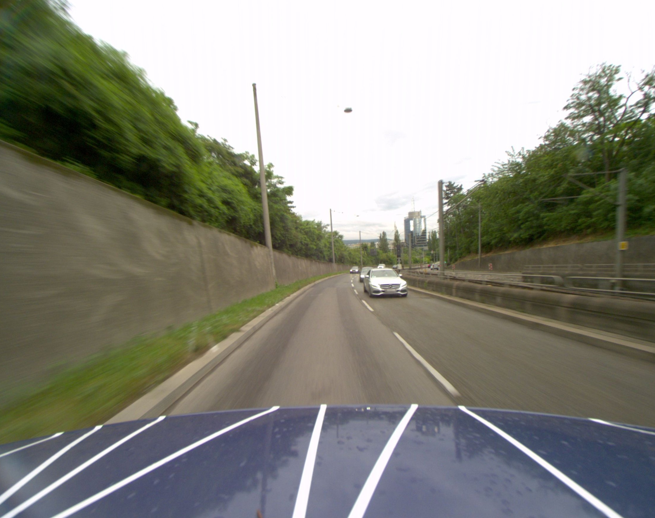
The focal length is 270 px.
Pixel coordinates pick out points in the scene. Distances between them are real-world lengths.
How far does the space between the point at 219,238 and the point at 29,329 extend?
615cm

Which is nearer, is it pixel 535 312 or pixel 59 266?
pixel 59 266

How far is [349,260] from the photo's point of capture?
70.5 meters

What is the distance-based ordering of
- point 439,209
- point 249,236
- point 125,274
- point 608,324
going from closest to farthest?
point 125,274 → point 608,324 → point 439,209 → point 249,236

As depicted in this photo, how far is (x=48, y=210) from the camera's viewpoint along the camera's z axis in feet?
11.4

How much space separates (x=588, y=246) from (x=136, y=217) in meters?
33.9

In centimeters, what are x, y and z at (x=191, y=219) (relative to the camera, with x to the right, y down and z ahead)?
(-489, -138, 964)

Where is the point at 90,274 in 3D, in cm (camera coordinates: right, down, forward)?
(-350, 23, 393)

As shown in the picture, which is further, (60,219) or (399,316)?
(399,316)

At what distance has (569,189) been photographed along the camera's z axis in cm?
3145

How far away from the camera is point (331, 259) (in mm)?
55894

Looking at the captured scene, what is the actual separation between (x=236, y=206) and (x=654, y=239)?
28.5m

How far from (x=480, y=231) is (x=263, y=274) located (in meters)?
47.5

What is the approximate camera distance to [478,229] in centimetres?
5391

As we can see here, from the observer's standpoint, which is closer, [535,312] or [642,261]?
[535,312]

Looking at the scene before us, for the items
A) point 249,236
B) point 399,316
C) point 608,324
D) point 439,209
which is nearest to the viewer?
point 608,324

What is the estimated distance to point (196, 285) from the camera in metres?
6.92

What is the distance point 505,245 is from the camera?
43142 mm

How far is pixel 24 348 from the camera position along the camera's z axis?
291cm

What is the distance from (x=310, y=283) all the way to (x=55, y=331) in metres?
19.5

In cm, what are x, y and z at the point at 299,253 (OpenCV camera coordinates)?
(-349, -67, 3285)

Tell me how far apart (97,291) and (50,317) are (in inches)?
30.8

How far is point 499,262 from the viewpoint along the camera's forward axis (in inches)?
1591
